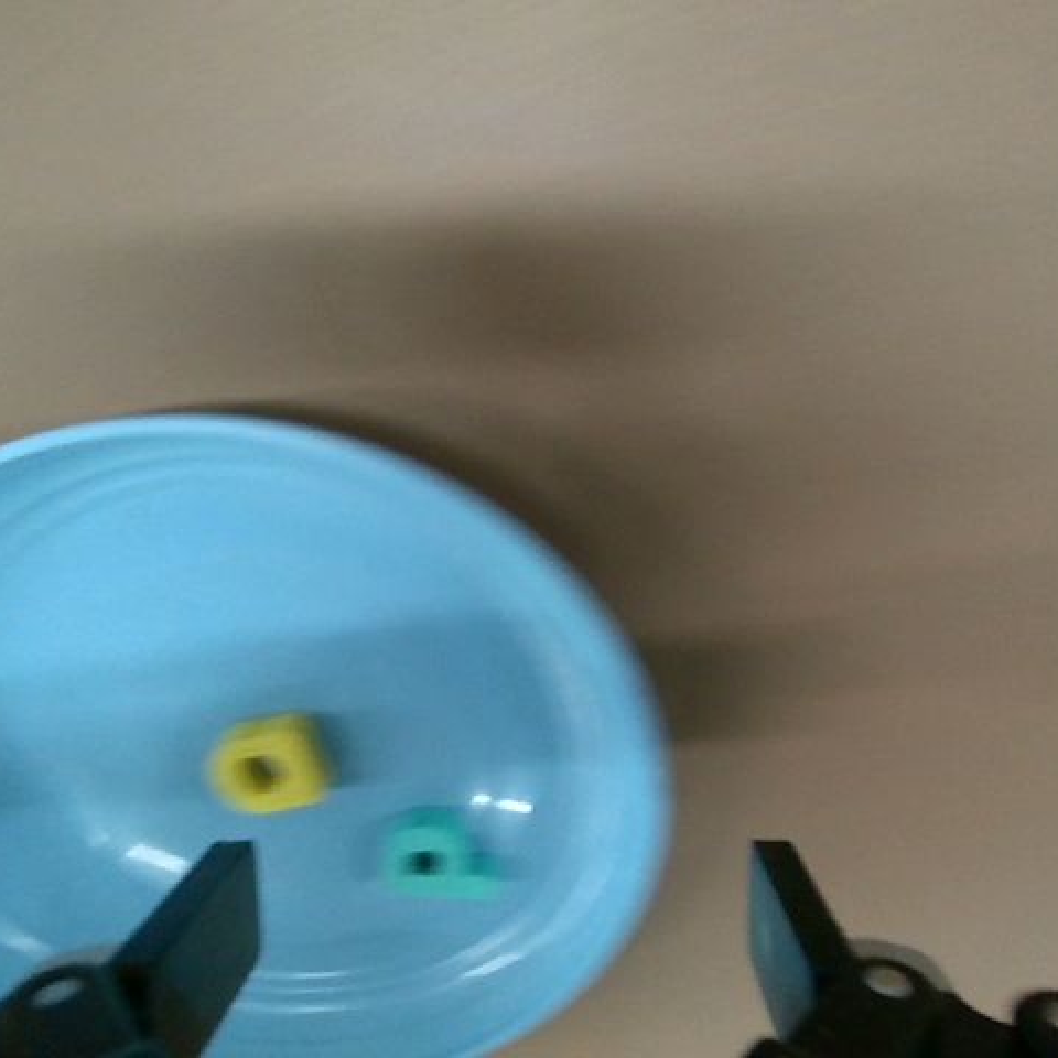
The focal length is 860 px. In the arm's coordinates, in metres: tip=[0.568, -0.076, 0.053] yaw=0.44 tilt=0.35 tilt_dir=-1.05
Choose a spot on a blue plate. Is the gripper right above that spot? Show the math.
Blue plate: pixel (104, 594)
Spot straight below the gripper: (511, 699)
Error right in the picture ≈ -0.095 m
Error up in the picture ≈ 0.031 m
Picture right, in the arm's axes = (cos(yaw), sin(yaw)) = (cos(0.44), sin(0.44)) = (0.905, 0.426)
Picture up, in the arm's axes = (-sin(yaw), cos(yaw)) = (-0.426, 0.905)
Move = error right × picture right + error up × picture up = -0.095 × (0.905, 0.426) + 0.031 × (-0.426, 0.905) = (-0.099, -0.012) m
Target = tip + move = (0.568, -0.076) + (-0.099, -0.012) = (0.469, -0.088) m
Length of the move = √((-0.099)² + (-0.012)²) = 0.100 m
Lined up (within 0.02 m)? 0.100 ≥ 0.02, so no
